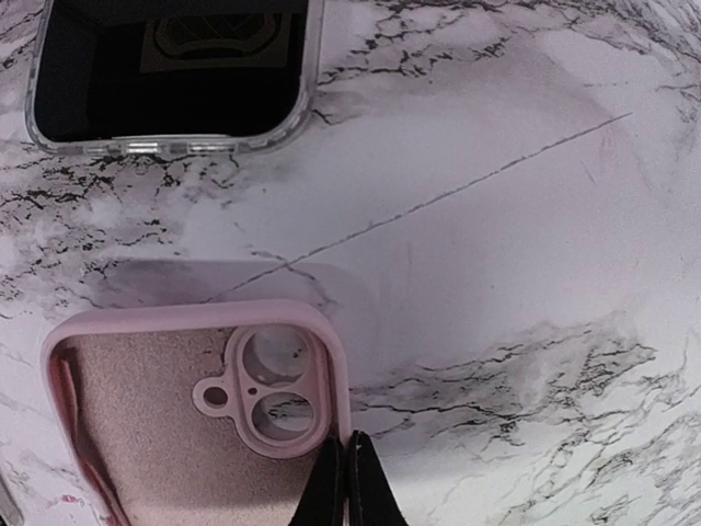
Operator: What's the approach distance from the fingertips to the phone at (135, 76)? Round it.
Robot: Roughly 2 cm.
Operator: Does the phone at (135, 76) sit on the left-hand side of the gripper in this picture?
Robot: Yes.
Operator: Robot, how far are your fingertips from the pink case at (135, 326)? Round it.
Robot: Roughly 6 cm.
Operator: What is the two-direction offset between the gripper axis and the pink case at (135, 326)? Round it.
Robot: Left 5 cm; up 4 cm.
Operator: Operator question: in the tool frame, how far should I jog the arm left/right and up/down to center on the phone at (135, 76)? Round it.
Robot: Left 5 cm; up 9 cm.
